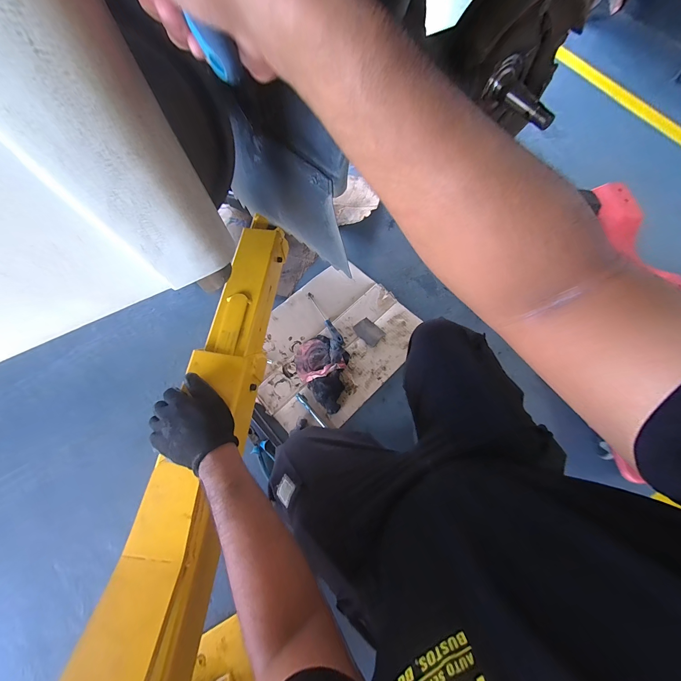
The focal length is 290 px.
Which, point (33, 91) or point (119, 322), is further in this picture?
point (119, 322)

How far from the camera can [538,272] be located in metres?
0.186

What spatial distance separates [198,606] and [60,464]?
0.758 metres

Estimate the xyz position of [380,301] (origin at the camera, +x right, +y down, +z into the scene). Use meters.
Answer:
(0.143, -0.140, 1.023)

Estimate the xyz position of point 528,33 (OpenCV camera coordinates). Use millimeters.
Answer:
(316, -517, 484)

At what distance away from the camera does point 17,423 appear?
0.889m

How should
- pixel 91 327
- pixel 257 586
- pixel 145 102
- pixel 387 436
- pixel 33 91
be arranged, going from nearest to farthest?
pixel 33 91, pixel 145 102, pixel 257 586, pixel 387 436, pixel 91 327

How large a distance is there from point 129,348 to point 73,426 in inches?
10.90

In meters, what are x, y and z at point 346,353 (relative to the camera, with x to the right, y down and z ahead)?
(0.019, 0.044, 0.936)

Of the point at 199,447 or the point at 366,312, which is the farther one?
the point at 366,312

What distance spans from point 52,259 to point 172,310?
0.860 meters

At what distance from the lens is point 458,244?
0.187 metres

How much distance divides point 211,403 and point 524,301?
413 mm

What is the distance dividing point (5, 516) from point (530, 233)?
131.2 cm

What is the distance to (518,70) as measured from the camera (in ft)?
1.787

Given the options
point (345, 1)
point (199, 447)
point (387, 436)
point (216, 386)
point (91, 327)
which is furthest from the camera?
point (91, 327)

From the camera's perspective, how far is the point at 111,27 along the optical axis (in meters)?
0.178

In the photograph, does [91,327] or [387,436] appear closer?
[387,436]

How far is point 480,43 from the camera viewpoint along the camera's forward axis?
1.460 ft

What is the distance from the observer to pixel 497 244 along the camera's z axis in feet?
0.576

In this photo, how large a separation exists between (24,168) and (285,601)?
0.459m

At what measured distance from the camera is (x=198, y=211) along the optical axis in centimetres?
28.7

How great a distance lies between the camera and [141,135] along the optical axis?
21.0cm
